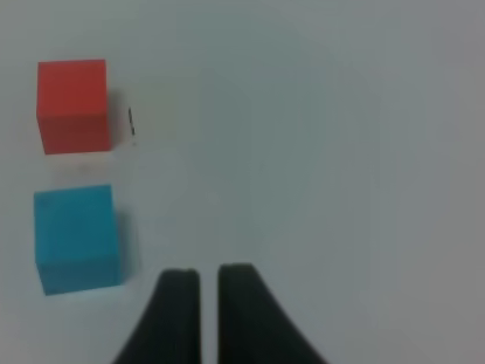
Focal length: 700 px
Input: If you crop this photo a little at a time from the top edge, which of the small red matte cube near column 71, row 94 or the matte blue cube near column 76, row 239 gets cut off first?
Output: the small red matte cube
Input: Coming at the small red matte cube near column 71, row 94 from the side nearest the gripper: is that from the right or left in the image?
Output: right
Input: A scanner reads this picture one horizontal line at a time, beginning with the top line. Which of the matte blue cube near column 76, row 239 or the small red matte cube near column 71, row 94 does it reach first?
Output: the small red matte cube
